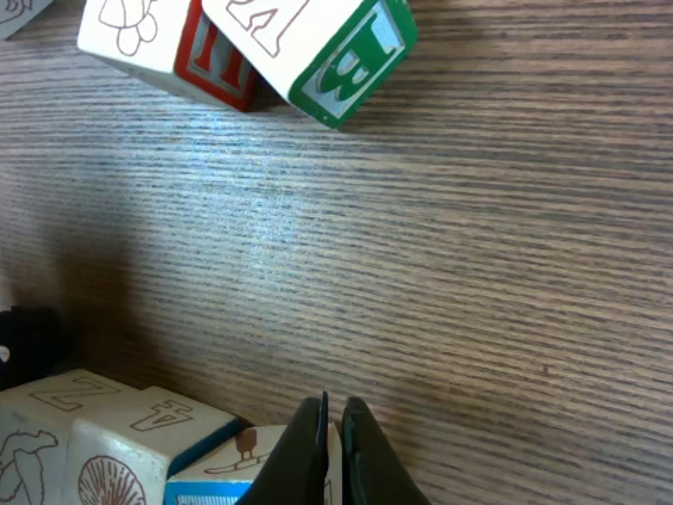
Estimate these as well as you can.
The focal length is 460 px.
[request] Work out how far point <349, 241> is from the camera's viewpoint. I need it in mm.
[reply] 116 mm.
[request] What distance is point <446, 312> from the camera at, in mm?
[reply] 107 mm.
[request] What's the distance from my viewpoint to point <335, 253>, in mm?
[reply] 117 mm.
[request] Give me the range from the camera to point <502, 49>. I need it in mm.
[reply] 102 mm.
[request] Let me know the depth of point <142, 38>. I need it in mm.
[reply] 99 mm.
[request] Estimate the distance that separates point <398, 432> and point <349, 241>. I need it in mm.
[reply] 49 mm.
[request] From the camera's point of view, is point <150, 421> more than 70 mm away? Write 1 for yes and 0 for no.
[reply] 1
